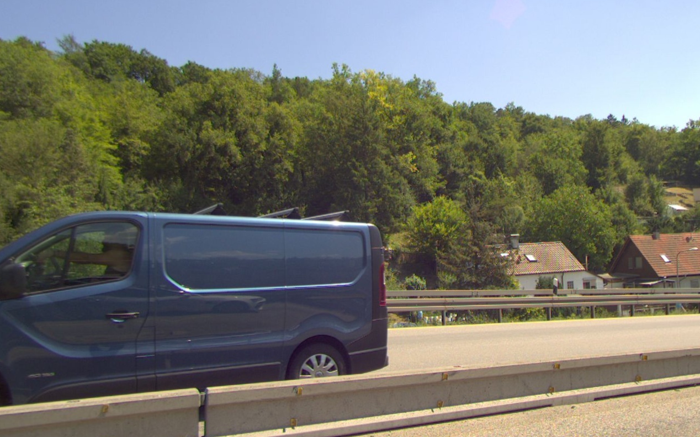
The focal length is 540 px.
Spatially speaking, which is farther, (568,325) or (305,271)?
(568,325)

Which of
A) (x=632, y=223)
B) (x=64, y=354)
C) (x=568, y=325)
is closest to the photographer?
(x=64, y=354)

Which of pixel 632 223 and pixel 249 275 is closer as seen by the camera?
pixel 249 275

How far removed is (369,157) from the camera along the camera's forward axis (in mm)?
64107

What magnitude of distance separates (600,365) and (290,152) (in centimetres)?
7233

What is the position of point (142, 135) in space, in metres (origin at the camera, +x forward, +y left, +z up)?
(70.35, 25.55, 9.69)

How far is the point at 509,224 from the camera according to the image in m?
67.2

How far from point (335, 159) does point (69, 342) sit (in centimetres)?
7225

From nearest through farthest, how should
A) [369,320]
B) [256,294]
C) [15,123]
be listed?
1. [256,294]
2. [369,320]
3. [15,123]

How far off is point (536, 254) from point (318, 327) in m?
53.4

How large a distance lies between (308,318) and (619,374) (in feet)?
12.8

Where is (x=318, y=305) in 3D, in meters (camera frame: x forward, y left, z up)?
(5.78, 0.33, -0.90)

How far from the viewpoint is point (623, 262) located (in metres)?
61.5

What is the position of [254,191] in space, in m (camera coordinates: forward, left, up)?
(73.11, 12.45, 3.30)

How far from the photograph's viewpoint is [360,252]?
602 cm

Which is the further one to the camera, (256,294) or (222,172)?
(222,172)

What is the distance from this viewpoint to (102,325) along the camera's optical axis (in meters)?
4.85

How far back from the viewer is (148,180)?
72.0 metres

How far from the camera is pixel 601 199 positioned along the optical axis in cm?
7693

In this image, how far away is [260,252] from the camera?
5.54 metres

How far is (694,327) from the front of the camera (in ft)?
43.0

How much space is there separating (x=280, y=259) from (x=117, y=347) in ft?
5.55

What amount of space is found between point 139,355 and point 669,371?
21.1 ft
